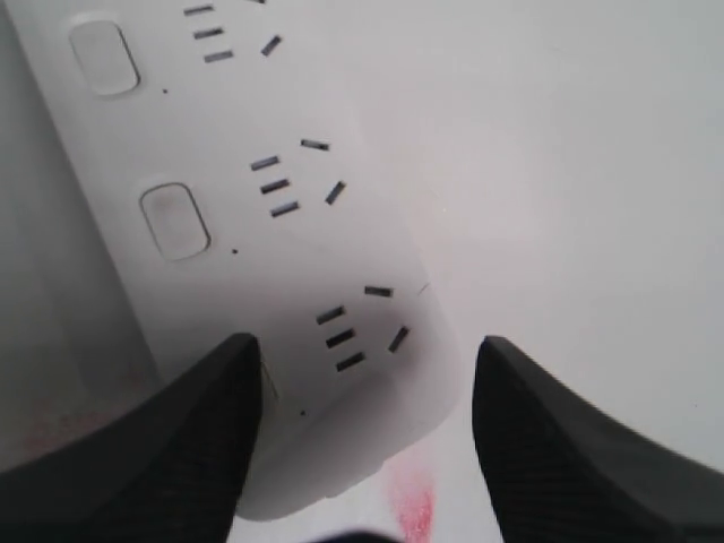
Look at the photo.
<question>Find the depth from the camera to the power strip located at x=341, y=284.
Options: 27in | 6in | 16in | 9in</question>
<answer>6in</answer>
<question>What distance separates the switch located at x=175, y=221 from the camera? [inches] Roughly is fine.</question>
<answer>5in</answer>
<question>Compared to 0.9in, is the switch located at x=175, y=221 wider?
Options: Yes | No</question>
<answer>No</answer>
